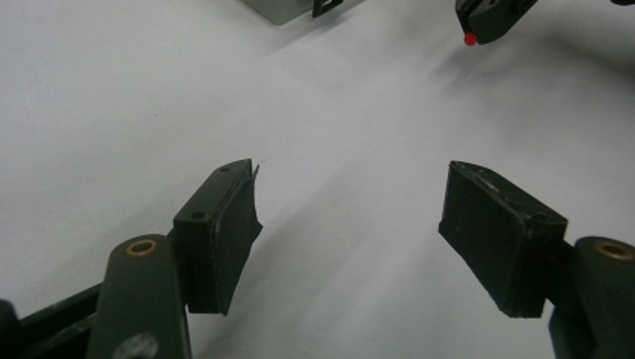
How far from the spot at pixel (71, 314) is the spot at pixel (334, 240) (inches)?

3.6 inches

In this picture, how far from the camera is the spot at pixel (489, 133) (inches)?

7.4 inches

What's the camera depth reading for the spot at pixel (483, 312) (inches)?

5.2 inches

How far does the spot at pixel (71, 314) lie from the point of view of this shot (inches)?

2.3 inches

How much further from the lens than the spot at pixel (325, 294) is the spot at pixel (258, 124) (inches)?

1.3 inches

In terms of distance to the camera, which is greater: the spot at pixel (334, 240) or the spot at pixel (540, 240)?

the spot at pixel (334, 240)

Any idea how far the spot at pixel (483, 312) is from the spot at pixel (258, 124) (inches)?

5.0 inches

